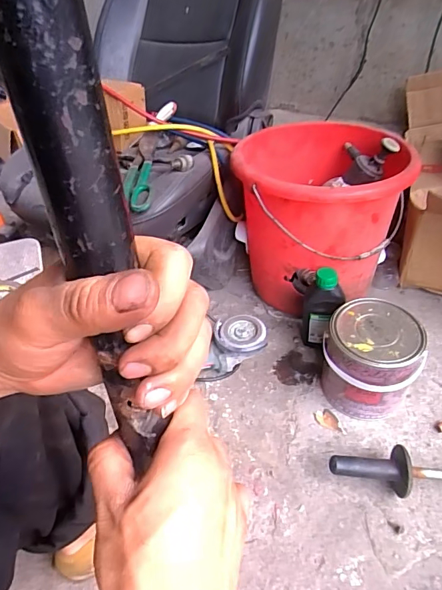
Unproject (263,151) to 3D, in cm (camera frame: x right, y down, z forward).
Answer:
(9.8, -33.4, 100.3)

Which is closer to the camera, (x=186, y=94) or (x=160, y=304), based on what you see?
(x=160, y=304)

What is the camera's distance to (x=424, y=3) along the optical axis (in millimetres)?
1027

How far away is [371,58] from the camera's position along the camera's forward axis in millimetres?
1176

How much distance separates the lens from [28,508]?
38.8 cm

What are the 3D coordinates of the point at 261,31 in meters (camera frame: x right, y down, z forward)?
(0.093, -0.601, 0.984)

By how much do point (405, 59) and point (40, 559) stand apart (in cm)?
135.4

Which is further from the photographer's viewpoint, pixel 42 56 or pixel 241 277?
pixel 241 277

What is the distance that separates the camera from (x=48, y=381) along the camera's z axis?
0.738ft

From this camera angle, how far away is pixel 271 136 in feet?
3.196

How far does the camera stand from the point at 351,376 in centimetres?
70.4

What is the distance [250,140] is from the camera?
0.930 meters

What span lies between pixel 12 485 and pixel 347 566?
1.605 ft

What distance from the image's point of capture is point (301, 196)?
2.417 ft

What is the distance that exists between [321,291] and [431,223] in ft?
0.933

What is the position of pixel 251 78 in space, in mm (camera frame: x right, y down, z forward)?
(74, -514, 1024)

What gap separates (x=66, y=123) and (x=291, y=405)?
750 mm

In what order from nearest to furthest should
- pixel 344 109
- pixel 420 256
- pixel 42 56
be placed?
pixel 42 56, pixel 420 256, pixel 344 109

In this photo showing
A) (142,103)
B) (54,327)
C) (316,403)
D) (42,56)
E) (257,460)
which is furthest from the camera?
(142,103)

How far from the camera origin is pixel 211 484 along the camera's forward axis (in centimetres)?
21.8

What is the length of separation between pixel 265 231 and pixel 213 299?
249 millimetres

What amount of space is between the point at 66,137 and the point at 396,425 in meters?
0.780

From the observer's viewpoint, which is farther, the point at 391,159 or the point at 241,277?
the point at 241,277
